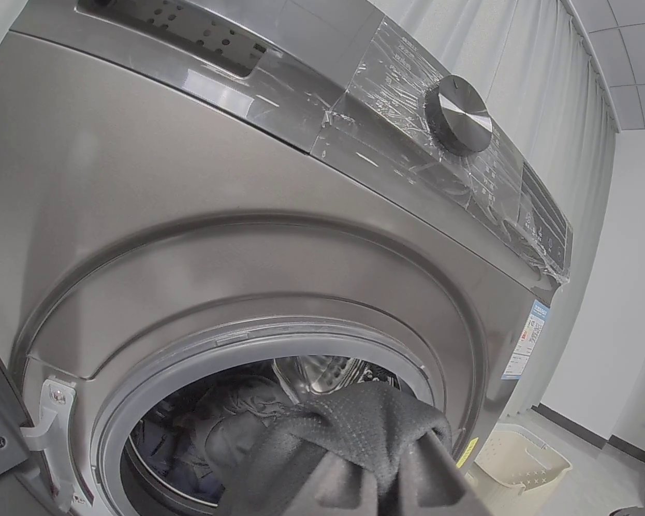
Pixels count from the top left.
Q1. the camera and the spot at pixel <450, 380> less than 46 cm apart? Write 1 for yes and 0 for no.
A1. 1

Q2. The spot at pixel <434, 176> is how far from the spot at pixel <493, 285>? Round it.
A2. around 13 cm

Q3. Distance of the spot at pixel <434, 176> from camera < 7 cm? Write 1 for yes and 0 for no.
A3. 0

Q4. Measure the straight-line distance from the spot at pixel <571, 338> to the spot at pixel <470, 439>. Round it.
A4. around 229 cm

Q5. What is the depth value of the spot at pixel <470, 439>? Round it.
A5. around 28 cm

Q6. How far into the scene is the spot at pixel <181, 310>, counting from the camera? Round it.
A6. around 15 cm

